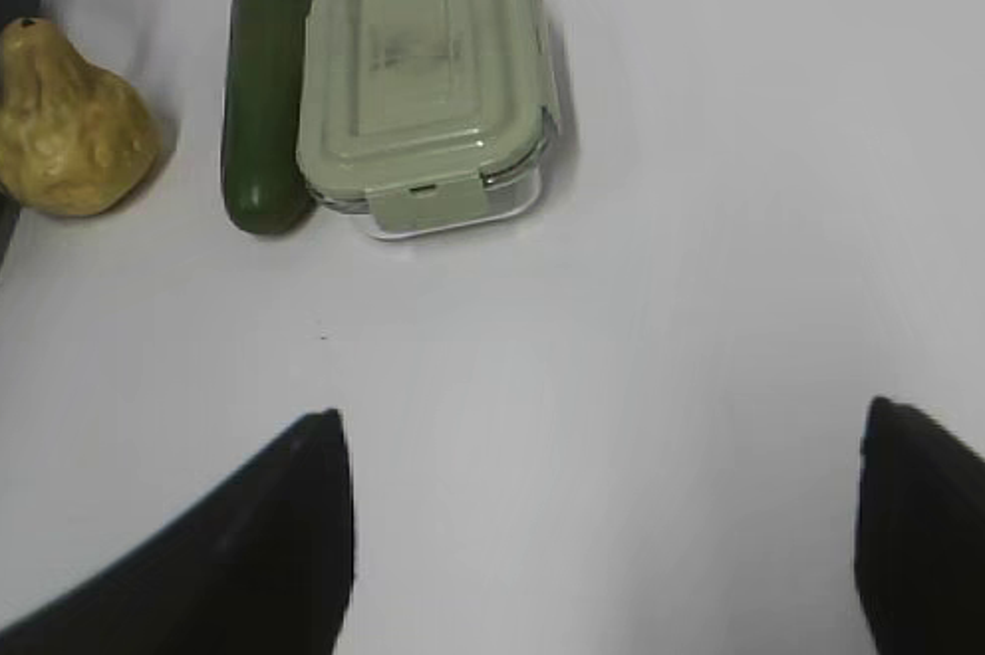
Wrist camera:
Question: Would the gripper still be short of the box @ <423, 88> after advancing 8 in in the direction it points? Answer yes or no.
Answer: Yes.

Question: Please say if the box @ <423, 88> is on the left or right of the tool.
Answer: Left.

